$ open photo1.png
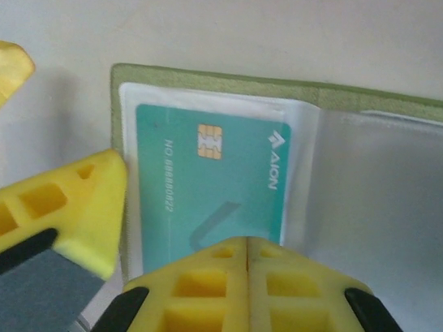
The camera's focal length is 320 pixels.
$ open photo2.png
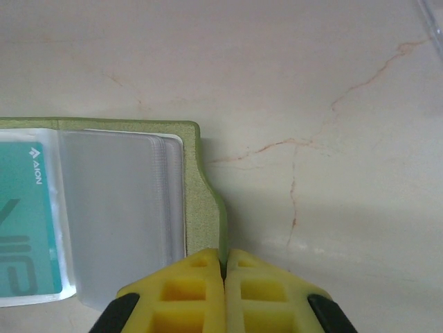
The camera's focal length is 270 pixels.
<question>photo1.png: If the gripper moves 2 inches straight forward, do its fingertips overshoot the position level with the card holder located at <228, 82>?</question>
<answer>Yes.</answer>
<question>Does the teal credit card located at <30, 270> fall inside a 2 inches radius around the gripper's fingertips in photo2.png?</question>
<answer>No.</answer>
